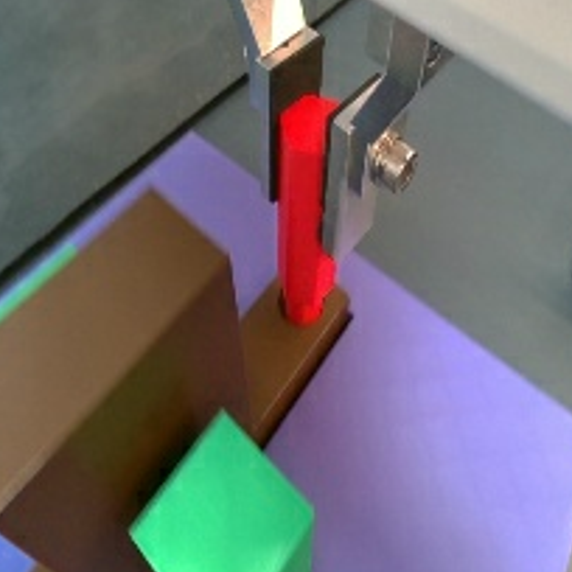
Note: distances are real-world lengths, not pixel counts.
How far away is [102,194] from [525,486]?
28.8cm

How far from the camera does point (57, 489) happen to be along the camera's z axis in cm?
8.3

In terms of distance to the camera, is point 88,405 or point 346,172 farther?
point 346,172

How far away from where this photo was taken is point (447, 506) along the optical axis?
151mm

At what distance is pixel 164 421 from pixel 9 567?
0.283 ft

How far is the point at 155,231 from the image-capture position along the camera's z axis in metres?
0.107

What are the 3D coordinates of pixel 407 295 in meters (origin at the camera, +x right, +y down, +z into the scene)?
(0.054, 0.003, 0.196)

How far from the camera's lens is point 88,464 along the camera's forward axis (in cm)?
8.8

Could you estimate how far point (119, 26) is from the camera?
1.045 feet

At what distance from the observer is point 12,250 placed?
0.914 feet

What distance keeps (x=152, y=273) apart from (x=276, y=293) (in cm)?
9.0

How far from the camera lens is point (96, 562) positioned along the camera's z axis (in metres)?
0.104

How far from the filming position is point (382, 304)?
0.194 meters

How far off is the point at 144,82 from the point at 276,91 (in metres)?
0.236

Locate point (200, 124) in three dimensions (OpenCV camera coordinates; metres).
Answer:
(-0.069, -0.097, 0.353)

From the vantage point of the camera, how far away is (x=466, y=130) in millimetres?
343

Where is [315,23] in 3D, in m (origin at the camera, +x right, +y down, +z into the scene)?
(0.029, -0.192, 0.429)

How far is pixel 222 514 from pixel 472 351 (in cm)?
12.4

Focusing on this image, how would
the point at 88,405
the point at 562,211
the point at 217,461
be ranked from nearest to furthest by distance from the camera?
the point at 88,405
the point at 217,461
the point at 562,211

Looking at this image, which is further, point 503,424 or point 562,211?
point 562,211

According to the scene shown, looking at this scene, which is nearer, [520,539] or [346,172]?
[346,172]

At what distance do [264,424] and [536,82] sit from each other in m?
0.126

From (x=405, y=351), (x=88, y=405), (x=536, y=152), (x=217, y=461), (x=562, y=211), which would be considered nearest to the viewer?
(x=88, y=405)
